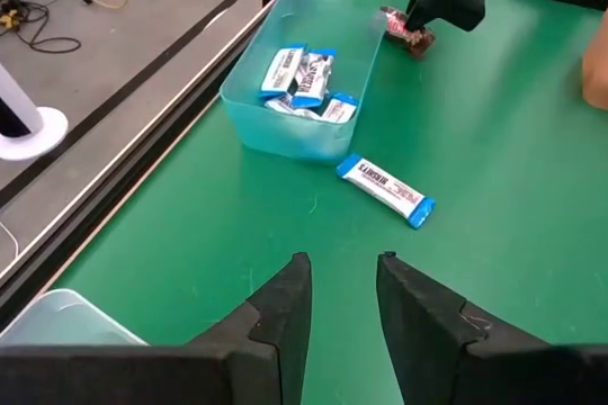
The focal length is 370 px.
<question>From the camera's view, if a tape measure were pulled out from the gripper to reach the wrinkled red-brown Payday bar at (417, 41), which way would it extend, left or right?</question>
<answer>Right</answer>
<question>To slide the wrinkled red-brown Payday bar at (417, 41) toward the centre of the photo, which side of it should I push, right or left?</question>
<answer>Right</answer>
